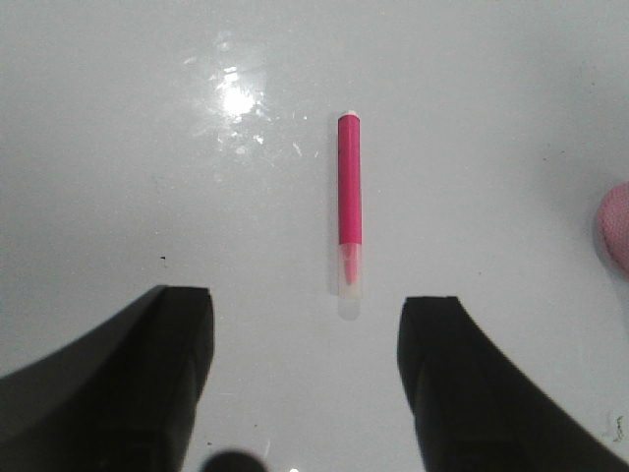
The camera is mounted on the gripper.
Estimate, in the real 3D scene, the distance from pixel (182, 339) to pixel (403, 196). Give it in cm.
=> 26.6 centimetres
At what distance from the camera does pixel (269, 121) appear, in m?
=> Close to 0.346 metres.
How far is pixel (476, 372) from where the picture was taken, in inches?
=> Approximately 3.4 inches.
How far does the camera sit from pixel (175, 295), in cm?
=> Somewhere near 10.9 centimetres.
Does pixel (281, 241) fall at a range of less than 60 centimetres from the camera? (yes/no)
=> Yes
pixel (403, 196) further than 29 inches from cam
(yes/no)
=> No
